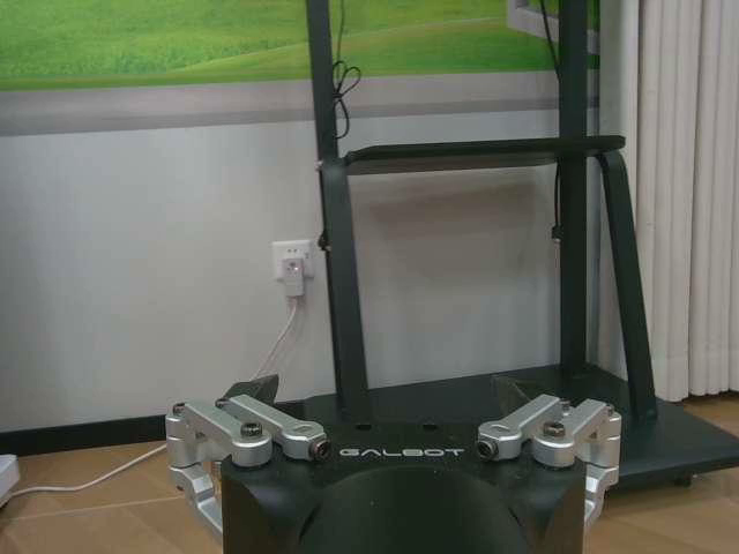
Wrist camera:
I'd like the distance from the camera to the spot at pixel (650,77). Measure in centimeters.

72.1 centimeters.

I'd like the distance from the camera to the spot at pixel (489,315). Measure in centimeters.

Looks like 86.6 centimeters.

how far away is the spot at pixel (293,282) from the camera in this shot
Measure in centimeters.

Its depth is about 77.9 centimeters.

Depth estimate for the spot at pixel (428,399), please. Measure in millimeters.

Maybe 764 millimeters.

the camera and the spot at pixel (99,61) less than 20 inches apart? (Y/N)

N

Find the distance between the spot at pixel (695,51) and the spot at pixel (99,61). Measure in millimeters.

My estimate is 1075 millimeters.

